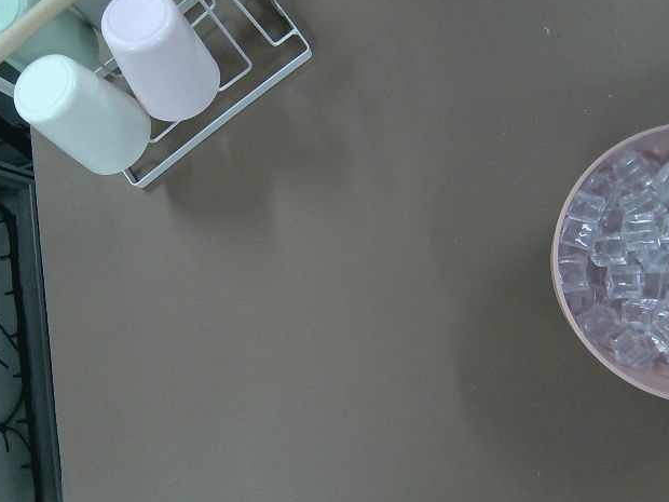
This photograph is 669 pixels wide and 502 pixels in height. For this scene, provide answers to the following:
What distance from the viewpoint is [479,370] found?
18.01 inches

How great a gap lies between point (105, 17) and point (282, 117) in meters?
0.187

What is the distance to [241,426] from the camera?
488 mm

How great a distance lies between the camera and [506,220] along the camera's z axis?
46.5cm

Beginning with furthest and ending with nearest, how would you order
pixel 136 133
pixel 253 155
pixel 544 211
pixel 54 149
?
pixel 54 149
pixel 253 155
pixel 544 211
pixel 136 133

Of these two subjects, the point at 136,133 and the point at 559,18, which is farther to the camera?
the point at 559,18

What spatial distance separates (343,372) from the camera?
0.477 m

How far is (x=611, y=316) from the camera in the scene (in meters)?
0.398

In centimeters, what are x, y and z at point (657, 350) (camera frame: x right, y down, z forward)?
(25.1, 7.7, 38.8)

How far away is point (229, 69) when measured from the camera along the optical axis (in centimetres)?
52.0

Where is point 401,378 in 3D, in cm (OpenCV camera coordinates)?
(6.3, 11.9, 46.8)

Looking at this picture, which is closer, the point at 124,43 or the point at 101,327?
the point at 124,43

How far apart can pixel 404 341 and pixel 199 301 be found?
0.208m

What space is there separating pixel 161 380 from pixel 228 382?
71mm

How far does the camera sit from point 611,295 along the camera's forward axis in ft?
1.315

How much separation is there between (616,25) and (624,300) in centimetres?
25.8

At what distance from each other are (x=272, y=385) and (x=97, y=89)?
0.985ft

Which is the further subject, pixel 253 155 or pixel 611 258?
pixel 253 155

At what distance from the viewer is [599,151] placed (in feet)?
1.501

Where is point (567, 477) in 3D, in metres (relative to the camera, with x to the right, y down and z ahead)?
(0.204, 0.199, 0.438)

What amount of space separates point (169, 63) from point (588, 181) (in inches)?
12.89

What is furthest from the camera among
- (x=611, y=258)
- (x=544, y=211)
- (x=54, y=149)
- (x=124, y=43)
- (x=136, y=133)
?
(x=54, y=149)

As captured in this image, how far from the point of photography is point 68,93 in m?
0.365
